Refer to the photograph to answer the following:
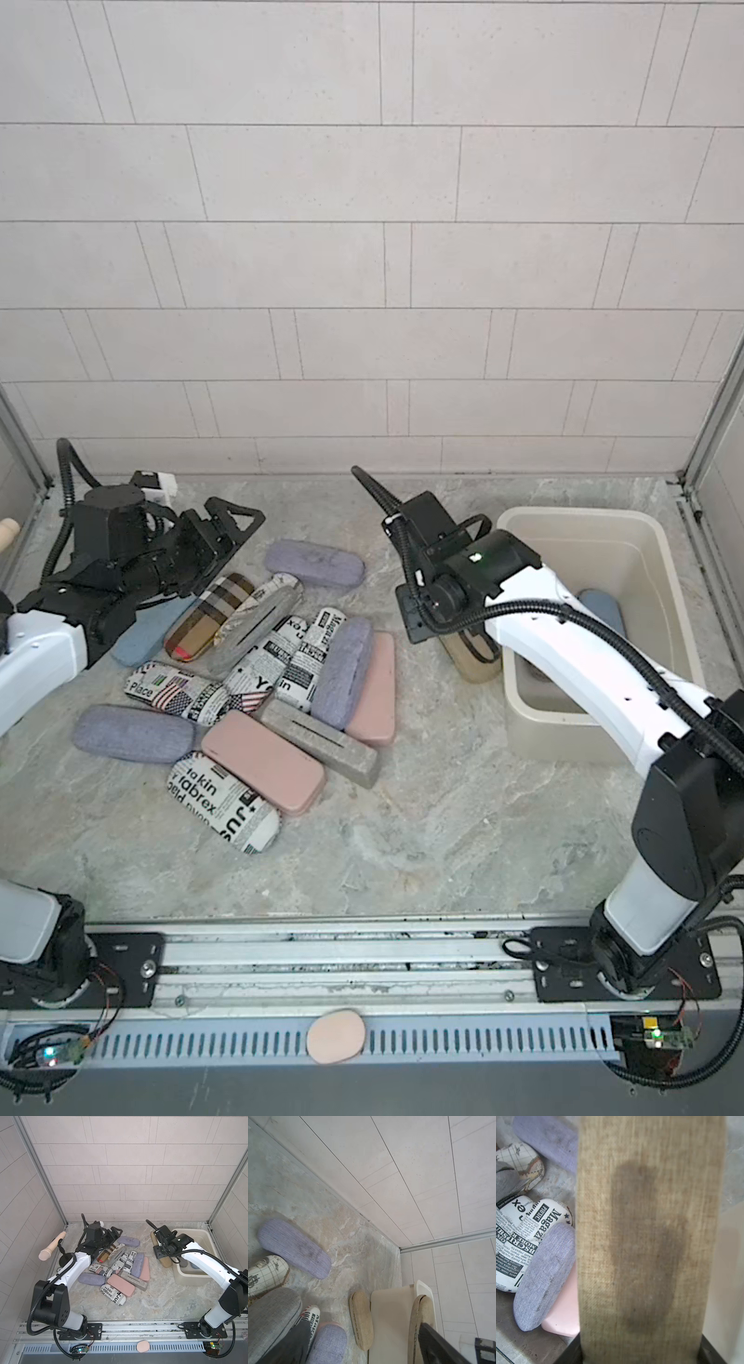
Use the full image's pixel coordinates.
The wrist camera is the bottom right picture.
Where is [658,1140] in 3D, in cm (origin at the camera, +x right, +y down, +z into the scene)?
(1.5, -3.6, 5.5)

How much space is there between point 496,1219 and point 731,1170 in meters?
0.46

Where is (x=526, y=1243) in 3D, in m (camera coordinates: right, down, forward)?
(-0.145, 0.005, 0.239)

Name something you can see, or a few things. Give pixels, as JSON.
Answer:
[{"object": "tan woven glasses case", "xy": [648, 1244]}]

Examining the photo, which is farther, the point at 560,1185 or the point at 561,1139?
the point at 560,1185

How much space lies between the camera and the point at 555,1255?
206 millimetres

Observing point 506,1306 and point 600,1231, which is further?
point 506,1306

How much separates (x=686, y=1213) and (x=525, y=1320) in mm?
251

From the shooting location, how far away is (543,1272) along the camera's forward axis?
0.676 feet

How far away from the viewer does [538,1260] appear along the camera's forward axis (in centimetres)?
21.1

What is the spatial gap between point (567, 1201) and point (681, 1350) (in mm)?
289

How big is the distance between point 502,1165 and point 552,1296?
18.0 centimetres

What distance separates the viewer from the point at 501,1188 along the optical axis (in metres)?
0.22

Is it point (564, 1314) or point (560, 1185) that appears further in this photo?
point (560, 1185)

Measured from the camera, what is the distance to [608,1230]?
62mm

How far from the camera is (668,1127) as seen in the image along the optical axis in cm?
5.4

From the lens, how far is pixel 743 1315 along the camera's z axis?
94 millimetres

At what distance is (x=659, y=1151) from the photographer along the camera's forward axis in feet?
0.18
